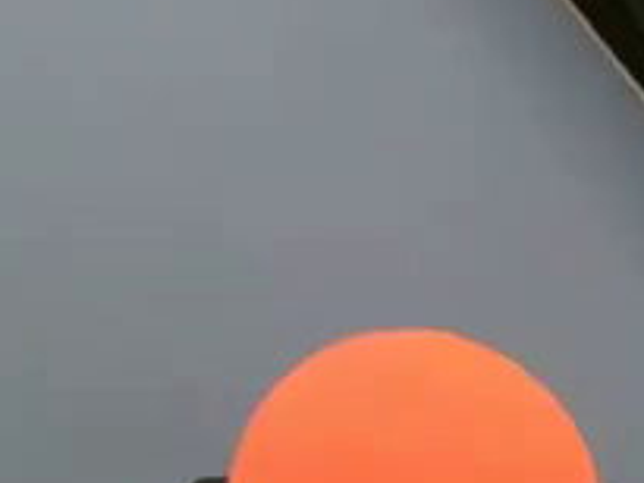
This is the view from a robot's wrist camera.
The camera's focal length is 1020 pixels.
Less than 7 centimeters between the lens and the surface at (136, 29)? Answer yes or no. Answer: no
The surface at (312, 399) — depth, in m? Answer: 0.082 meters
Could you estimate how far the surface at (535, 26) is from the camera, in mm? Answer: 166 millimeters
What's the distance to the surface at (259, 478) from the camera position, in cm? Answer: 7.8 centimeters
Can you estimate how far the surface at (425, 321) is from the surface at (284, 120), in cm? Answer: 3.7 centimeters
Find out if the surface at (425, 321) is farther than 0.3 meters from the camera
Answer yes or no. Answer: no
